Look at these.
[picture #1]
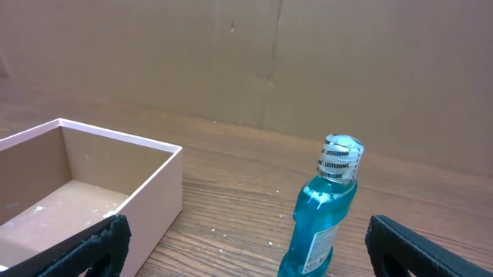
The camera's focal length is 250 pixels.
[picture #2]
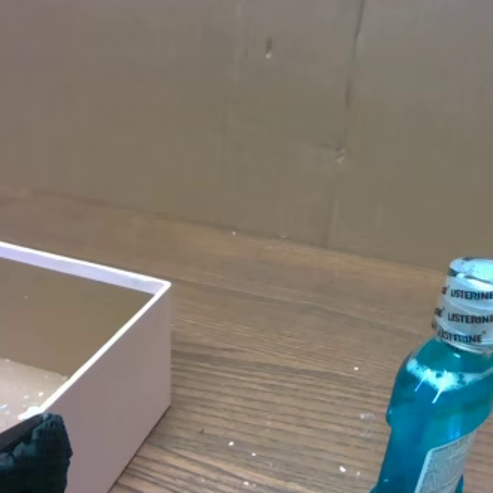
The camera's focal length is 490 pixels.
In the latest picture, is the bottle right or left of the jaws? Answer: Right
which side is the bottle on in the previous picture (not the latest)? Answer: Right
